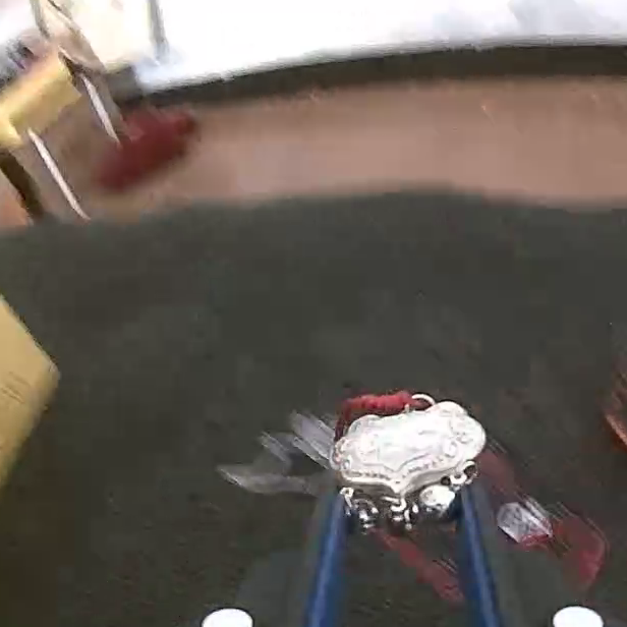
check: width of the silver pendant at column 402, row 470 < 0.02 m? No.
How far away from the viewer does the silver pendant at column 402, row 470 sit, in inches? 4.9
